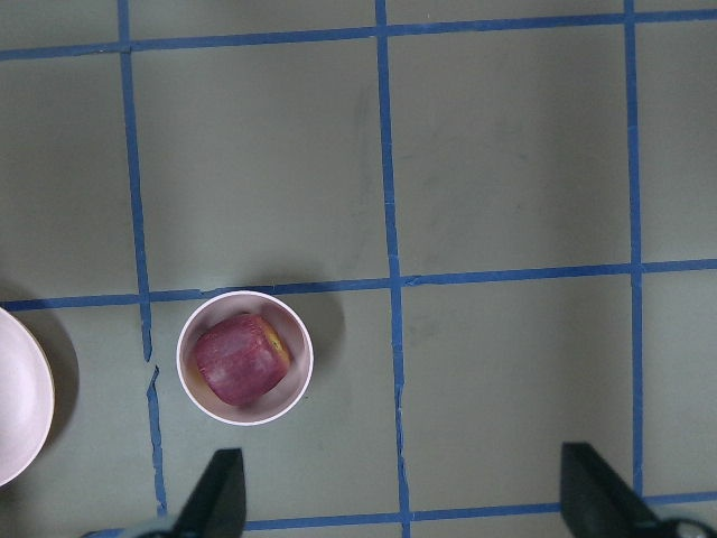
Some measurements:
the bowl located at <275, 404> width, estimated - 11.8 centimeters
